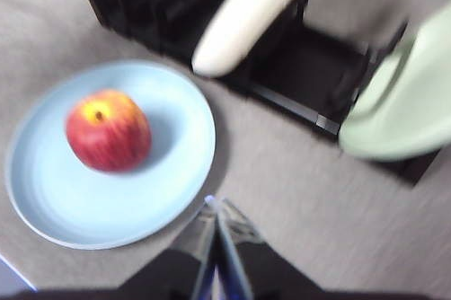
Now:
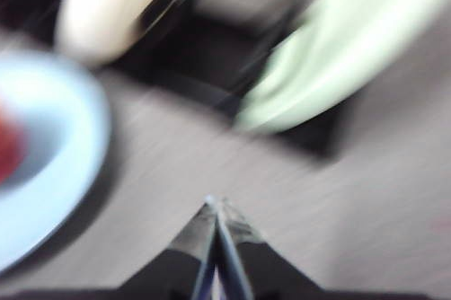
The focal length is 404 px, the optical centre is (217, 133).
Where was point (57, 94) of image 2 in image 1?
[173, 96]
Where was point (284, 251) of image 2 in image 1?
[361, 257]
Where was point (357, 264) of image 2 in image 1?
[424, 277]
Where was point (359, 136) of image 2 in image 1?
[441, 162]
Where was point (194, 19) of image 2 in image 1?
[294, 34]
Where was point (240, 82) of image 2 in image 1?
[333, 100]
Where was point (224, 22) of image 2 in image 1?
[321, 38]
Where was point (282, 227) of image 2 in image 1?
[361, 236]
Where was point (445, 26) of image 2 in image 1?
out of view
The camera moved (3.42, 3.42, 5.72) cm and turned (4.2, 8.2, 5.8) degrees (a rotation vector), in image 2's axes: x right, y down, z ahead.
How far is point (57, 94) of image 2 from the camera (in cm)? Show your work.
Match in image 1: (173, 96)
Lens distortion: small
Without the rotation = (173, 96) rotated by (-4.2, -8.2, -5.8) degrees = (111, 133)
Disparity in x = 111 - 57 = 54 px
Pixels from centre = 111 - 217 = -106 px
Depth = (focal length * move right - pixels from centre * move ahead) / disparity = (404 * 3.42 - (-106) * 5.72) / 54 = (1381.68 - (-606.32)) / 54 = 1988 / 54 = 36.8 cm
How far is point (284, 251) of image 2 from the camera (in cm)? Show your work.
Match in image 1: (361, 257)
Lens distortion: small
Without the rotation = (361, 257) rotated by (-4.2, -8.2, -5.8) degrees = (314, 272)
Disparity in x = 314 - 284 = 30 px
Pixels from centre = 314 - 217 = 97 px
Depth = (focal length * move right - pixels from centre * move ahead) / disparity = (404 * 3.42 - 97 * 5.72) / 30 = (1381.68 - 554.84) / 30 = 826.84 / 30 = 27.6 cm
